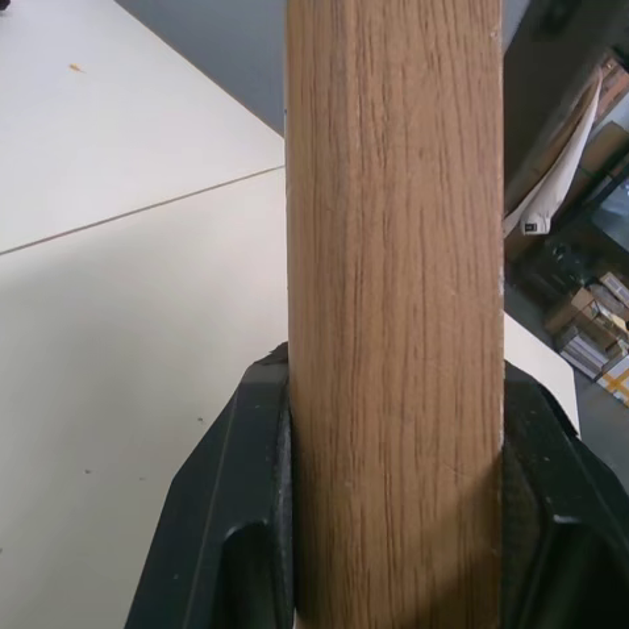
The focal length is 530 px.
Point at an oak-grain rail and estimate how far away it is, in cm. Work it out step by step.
Pixel: (396, 317)
Edge pixels: (288, 315), (503, 315)
Size in the image = 503 - 288 = 215 px
Actual size ≈ 2.9 cm
Depth = focal length * actual size / size in the image = 530 * 2.9 / 215 = 7.1 cm
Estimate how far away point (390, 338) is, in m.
0.067
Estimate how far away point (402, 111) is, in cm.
6.9
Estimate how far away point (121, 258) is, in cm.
30.4
